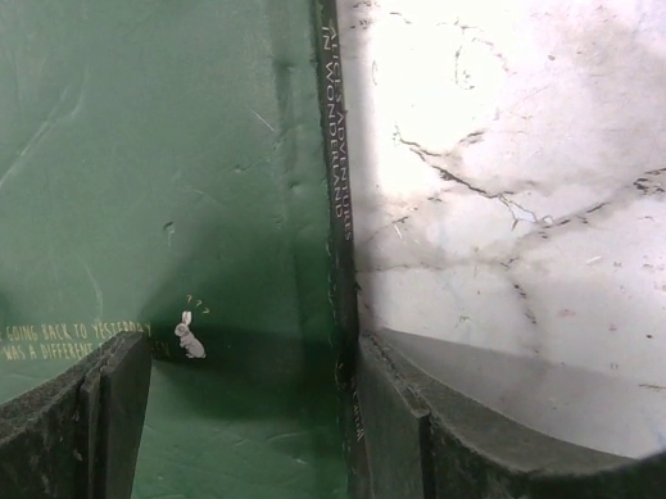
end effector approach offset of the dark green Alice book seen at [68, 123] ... 1.4 inches.
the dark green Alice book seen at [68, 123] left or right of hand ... Left.
